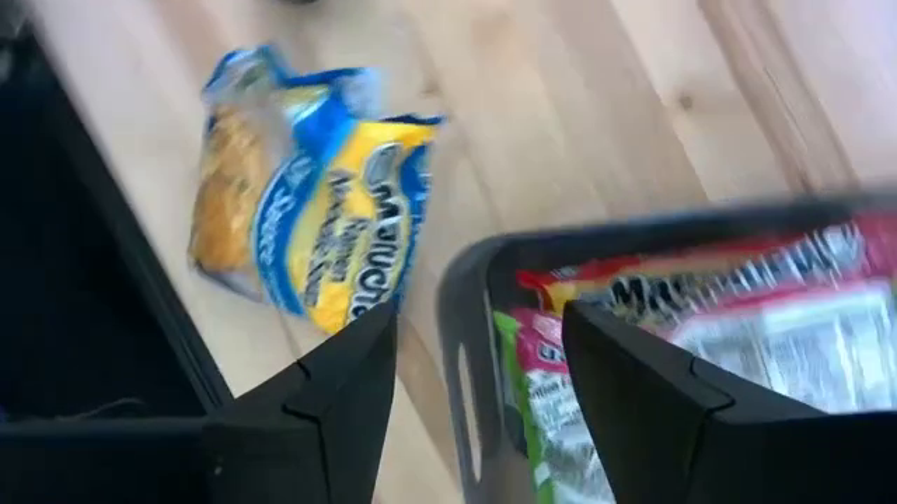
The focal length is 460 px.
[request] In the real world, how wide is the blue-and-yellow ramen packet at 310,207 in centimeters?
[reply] 9.6 cm
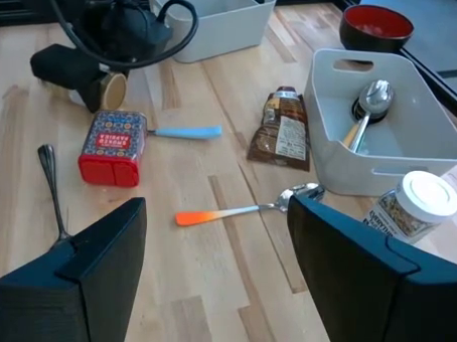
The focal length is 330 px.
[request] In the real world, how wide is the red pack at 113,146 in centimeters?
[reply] 6.4 cm
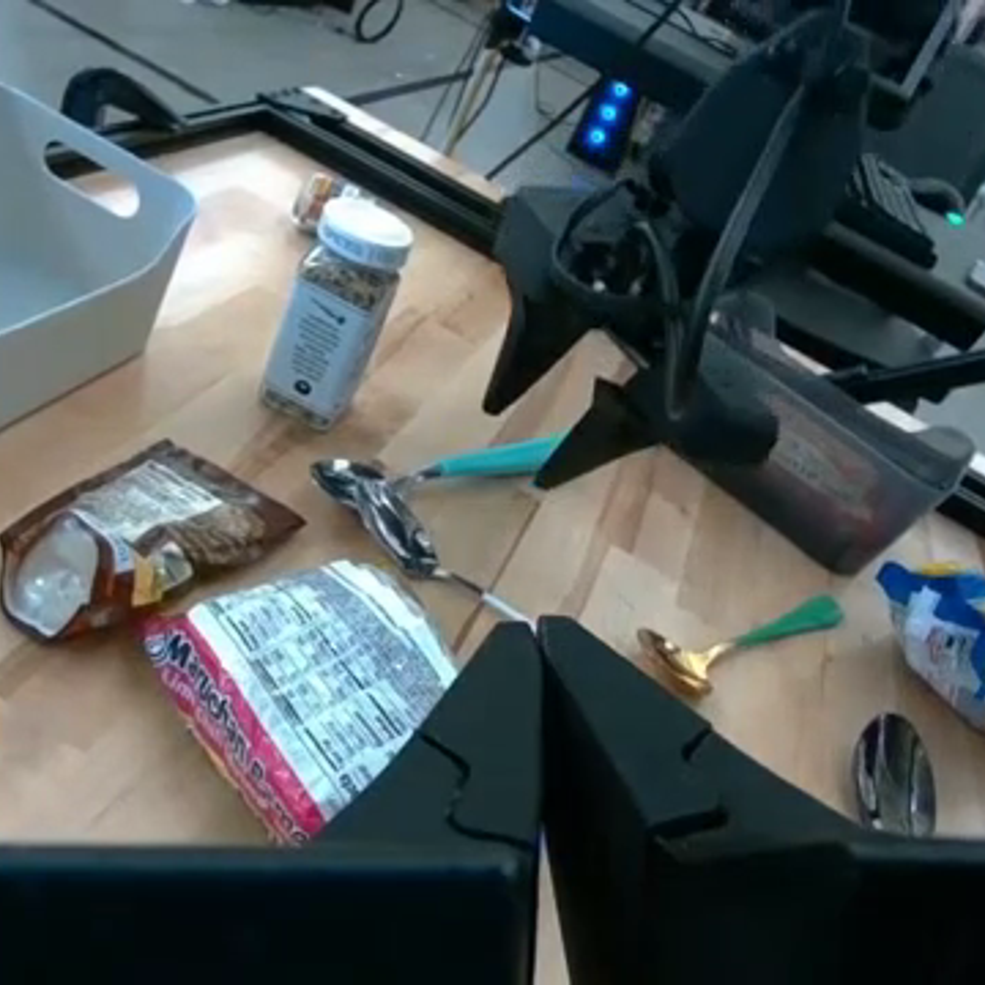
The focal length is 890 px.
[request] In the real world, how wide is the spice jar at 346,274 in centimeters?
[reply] 4.5 cm
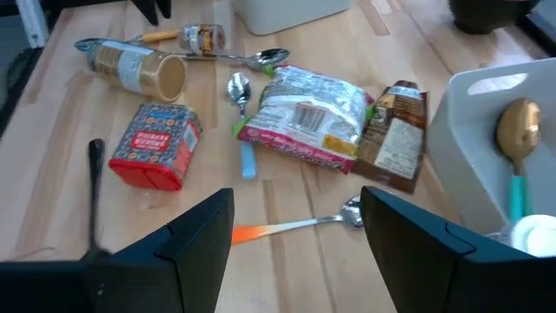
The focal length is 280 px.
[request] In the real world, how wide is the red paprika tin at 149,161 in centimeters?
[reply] 7.1 cm
